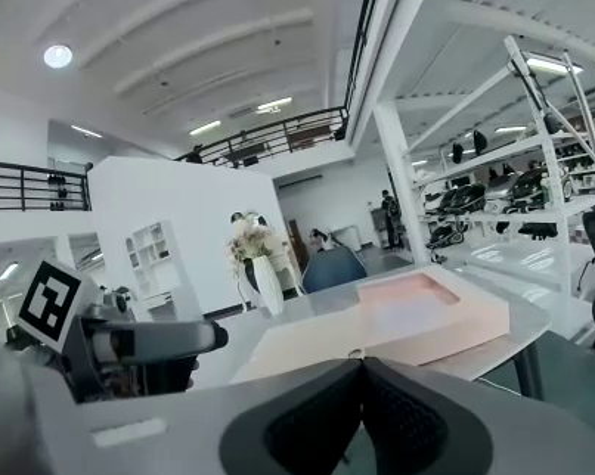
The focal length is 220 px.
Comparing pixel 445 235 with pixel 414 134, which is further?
pixel 414 134

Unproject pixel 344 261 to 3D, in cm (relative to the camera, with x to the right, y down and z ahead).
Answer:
(30.9, 16.2, 146.2)

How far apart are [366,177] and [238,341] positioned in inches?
219.96

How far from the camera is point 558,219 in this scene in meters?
0.605

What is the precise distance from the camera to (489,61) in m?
1.799

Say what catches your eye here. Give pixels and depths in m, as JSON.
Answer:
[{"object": "box", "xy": [400, 314], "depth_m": 0.427}]

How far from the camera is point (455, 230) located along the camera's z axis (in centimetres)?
205.5

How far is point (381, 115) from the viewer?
8.437ft

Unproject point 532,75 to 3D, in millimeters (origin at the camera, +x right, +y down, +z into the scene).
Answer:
(963, -777, 512)

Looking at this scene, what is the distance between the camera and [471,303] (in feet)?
0.897

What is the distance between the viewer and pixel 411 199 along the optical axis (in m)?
2.513

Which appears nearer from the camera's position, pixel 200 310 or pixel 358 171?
pixel 200 310

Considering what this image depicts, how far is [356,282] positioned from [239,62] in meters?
6.860

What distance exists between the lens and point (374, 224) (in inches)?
220.55

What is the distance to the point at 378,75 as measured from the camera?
85.80 inches

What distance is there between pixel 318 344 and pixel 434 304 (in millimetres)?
277

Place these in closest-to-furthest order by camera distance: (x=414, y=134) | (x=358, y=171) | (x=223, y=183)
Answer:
(x=223, y=183) → (x=414, y=134) → (x=358, y=171)

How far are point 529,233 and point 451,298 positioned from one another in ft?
10.596
